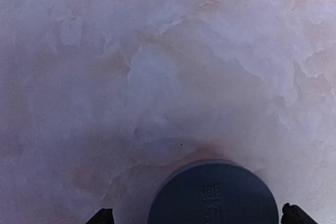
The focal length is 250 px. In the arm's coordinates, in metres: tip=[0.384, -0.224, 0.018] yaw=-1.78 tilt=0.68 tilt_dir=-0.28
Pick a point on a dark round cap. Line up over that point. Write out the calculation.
Dark round cap: pixel (213, 214)
Going straight down, the gripper lands at: (199, 221)
Offset right in the picture ≈ 0.005 m
Offset up in the picture ≈ 0.004 m
Picture right, in the arm's axes = (cos(yaw), sin(yaw)) = (cos(-1.78), sin(-1.78)) = (-0.208, -0.978)
Picture up, in the arm's axes = (-sin(yaw), cos(yaw)) = (0.978, -0.208)
Move = offset right × picture right + offset up × picture up = 0.005 × (-0.208, -0.978) + 0.004 × (0.978, -0.208) = (0.003, -0.006) m
New position = tip + move = (0.384, -0.224) + (0.003, -0.006) = (0.387, -0.230) m
Length of the move = √(0.003² + (-0.006)²) = 0.007 m
Lined up before moving (within 0.02 m)? 0.007 < 0.02, so yes
